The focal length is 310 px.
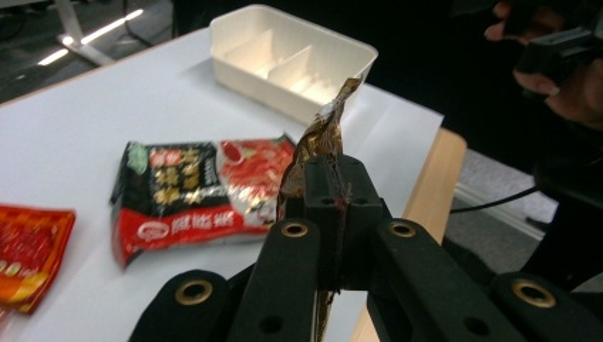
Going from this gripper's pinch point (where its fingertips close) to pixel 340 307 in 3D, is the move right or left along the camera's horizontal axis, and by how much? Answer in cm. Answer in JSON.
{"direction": "right", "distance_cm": 2.7}

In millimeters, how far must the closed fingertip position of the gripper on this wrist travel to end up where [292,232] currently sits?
43

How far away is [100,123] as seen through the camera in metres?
0.40

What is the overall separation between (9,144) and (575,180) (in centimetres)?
67.1

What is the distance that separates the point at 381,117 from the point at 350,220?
0.47 m

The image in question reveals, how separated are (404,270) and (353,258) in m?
0.02

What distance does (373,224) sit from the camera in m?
0.08

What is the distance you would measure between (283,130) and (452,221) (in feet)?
3.55

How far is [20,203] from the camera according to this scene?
0.31 m

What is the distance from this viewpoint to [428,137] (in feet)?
1.65

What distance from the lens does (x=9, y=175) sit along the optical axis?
0.33 m

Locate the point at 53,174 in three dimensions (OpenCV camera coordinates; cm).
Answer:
(-27.2, 0.4, 33.6)

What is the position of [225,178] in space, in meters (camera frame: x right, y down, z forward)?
(-0.083, 0.008, 0.336)

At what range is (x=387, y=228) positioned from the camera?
0.07m

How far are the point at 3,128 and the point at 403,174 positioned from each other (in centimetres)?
50.7

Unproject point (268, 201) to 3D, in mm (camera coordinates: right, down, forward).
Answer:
(-35, 31, 321)

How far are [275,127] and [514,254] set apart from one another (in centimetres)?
121.4

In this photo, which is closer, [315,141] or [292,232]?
[292,232]

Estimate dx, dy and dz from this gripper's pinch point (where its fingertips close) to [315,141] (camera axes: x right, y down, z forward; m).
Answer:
(-0.004, -0.020, 0.022)

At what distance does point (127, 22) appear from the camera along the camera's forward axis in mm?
1848

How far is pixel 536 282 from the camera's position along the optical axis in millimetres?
58

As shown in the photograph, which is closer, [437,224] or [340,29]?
[437,224]

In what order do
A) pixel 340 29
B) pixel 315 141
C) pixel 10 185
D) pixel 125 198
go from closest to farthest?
pixel 315 141
pixel 125 198
pixel 10 185
pixel 340 29

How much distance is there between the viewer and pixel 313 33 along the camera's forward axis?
505mm

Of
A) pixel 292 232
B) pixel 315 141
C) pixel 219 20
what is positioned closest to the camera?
pixel 292 232

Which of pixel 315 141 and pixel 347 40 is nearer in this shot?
pixel 315 141

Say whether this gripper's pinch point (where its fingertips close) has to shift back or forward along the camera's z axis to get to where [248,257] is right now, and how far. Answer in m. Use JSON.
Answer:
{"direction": "forward", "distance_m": 0.195}
